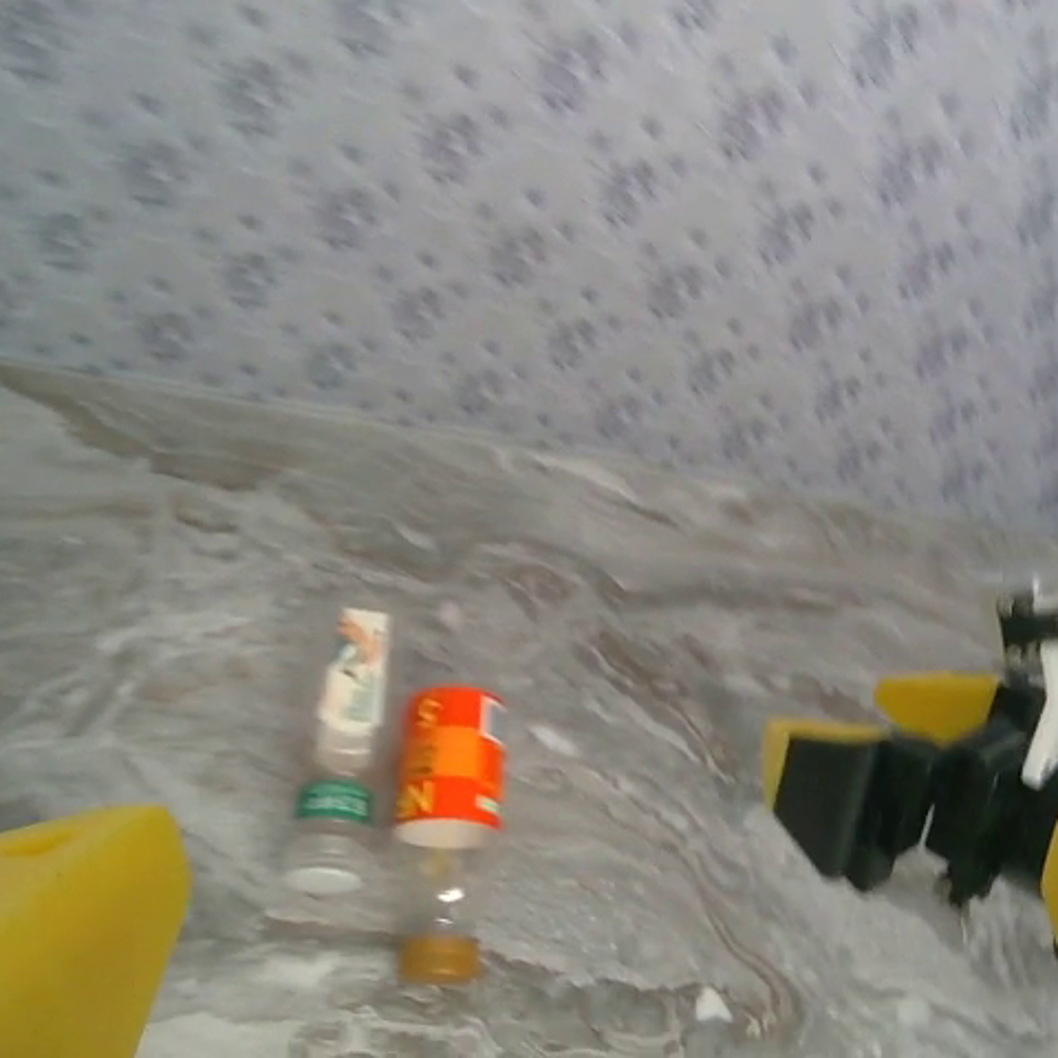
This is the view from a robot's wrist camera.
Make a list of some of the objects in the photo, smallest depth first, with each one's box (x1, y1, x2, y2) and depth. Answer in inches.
- clear plastic bottle: [282, 608, 390, 897], 17.6 in
- orange label bottle: [395, 685, 505, 849], 18.5 in
- clear plastic bottle: [395, 685, 505, 985], 18.6 in

